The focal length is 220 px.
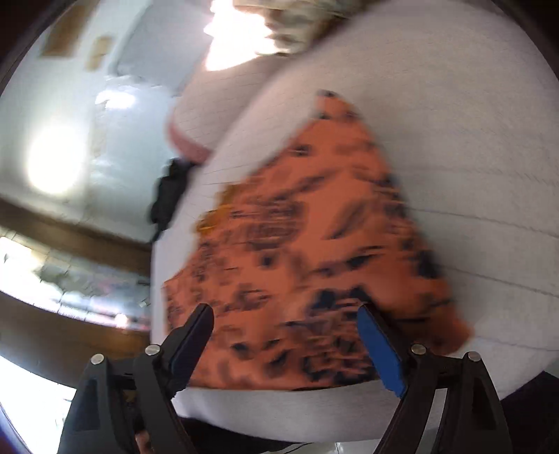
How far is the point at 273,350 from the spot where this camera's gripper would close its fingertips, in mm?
46

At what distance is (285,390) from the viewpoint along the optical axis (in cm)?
13.2

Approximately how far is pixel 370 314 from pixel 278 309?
0.079 m

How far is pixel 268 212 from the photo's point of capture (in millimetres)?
210

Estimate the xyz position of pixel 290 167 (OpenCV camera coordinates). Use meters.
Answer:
(0.007, -0.077, 0.206)

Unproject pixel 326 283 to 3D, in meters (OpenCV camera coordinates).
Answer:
(0.027, 0.024, 0.132)

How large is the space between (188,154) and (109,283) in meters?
0.945

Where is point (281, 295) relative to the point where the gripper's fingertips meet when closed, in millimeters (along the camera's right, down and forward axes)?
(-2, 2, 31)

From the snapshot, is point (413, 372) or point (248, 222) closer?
point (413, 372)

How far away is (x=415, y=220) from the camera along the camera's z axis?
12.2 centimetres

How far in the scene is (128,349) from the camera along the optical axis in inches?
33.81

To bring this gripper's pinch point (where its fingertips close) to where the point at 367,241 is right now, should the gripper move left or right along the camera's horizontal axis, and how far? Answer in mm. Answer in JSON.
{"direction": "right", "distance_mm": 46}

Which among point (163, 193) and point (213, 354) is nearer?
point (213, 354)

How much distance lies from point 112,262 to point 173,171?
2.770ft

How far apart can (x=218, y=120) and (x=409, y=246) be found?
0.650m

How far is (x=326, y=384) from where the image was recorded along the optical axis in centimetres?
11.3

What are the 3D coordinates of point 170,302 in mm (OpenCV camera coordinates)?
(-238, 121, 402)

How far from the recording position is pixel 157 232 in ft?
2.846

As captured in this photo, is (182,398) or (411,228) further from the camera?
(182,398)

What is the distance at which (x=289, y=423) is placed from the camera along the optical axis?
0.149 metres

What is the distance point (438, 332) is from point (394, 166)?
0.123 meters

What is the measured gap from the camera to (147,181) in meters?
1.003

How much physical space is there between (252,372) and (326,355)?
0.236 ft

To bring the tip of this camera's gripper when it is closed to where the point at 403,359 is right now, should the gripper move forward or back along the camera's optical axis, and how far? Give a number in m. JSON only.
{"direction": "back", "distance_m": 0.066}

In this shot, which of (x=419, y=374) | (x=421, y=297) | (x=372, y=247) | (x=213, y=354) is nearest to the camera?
(x=419, y=374)

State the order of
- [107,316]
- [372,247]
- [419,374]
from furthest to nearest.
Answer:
[107,316]
[372,247]
[419,374]

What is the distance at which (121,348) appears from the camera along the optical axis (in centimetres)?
83.4
